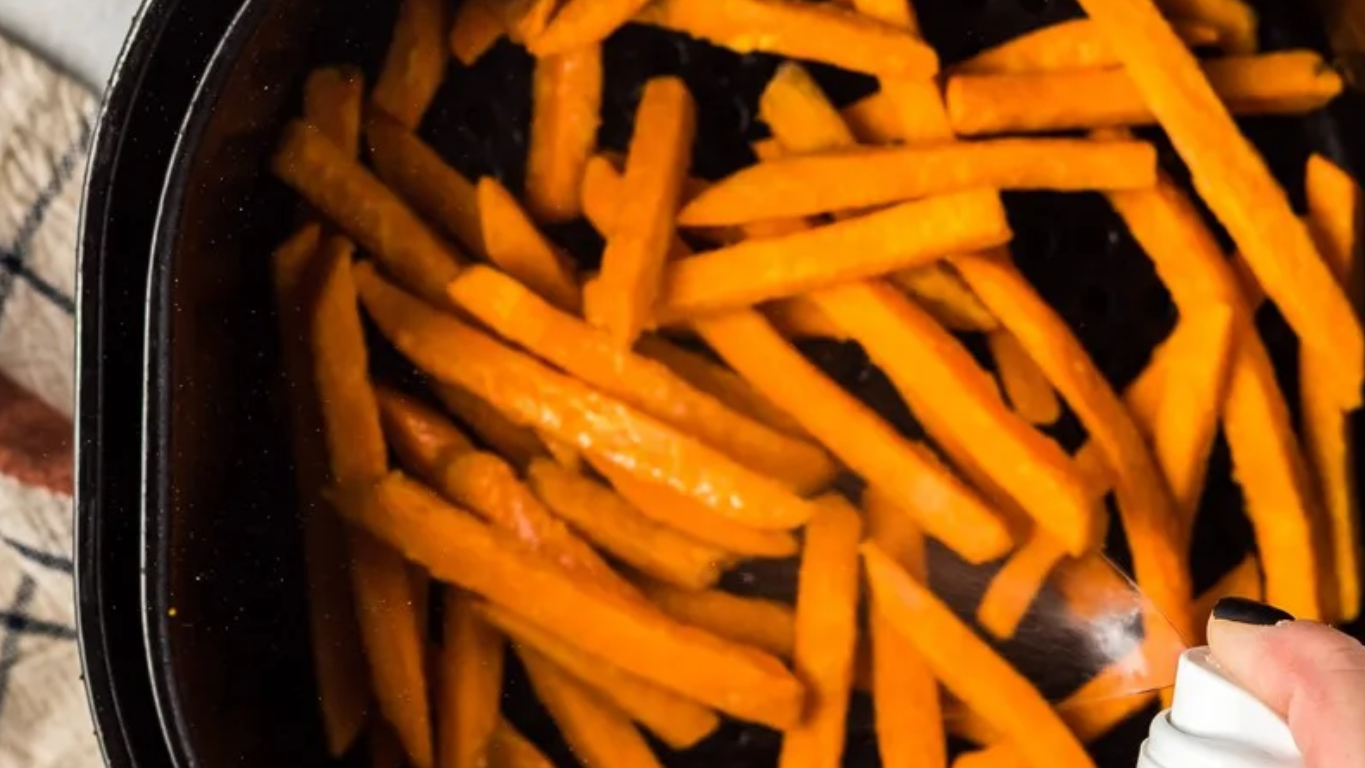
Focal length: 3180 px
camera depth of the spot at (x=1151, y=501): 55.1 centimetres
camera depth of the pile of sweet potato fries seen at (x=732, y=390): 56.2 centimetres
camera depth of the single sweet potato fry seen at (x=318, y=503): 54.6 centimetres
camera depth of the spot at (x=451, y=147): 57.9 centimetres
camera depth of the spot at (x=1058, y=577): 55.6 centimetres
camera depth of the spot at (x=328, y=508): 54.7 centimetres
